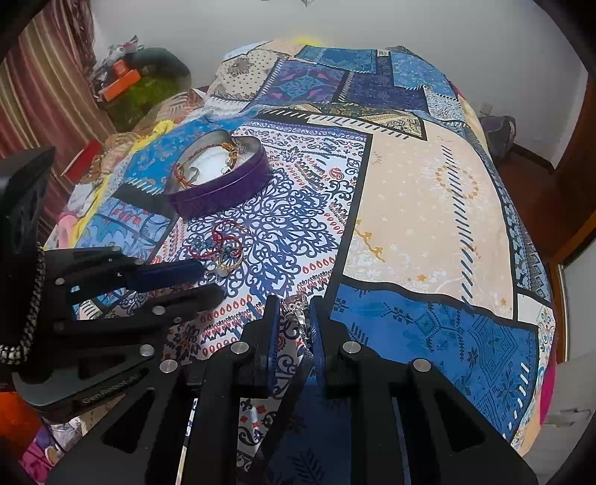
[INFO] 3D distance between the point at x=219, y=131 and the point at x=420, y=197 (centimeters): 22
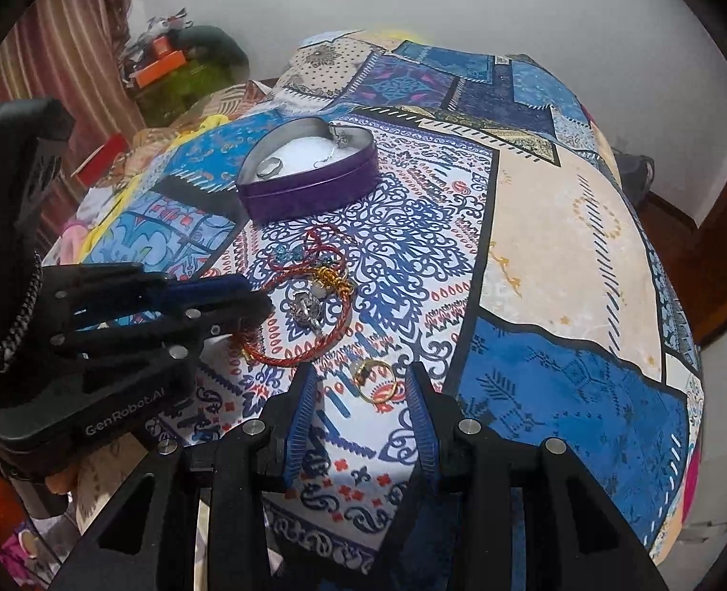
[INFO] 3D distance between the point at x=216, y=259 and the point at x=295, y=122 (centimeters): 14
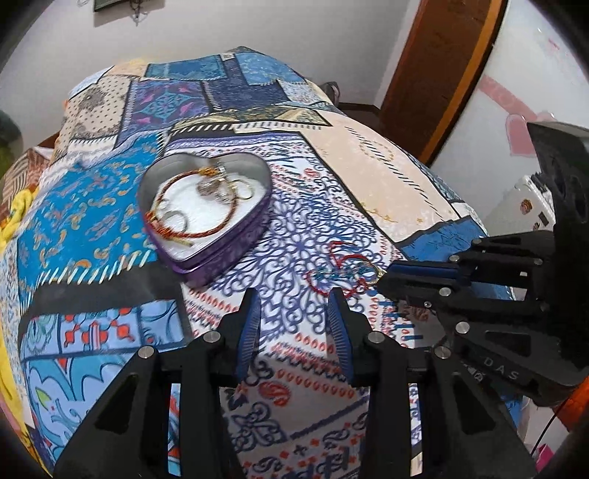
[INFO] 3D distance between the point at x=122, y=228 and the point at x=306, y=135 (centimeters): 24
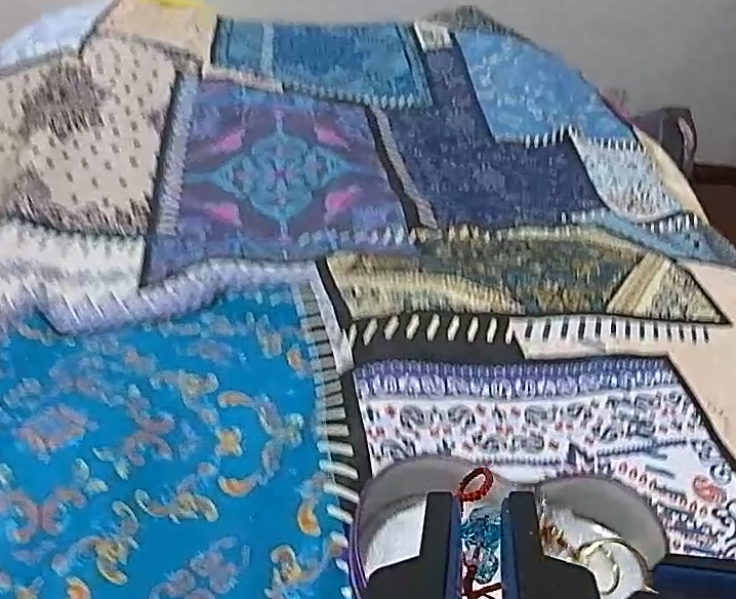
[INFO] 3D distance between the point at x=447, y=518 and the point at x=628, y=238 (centimeters): 42
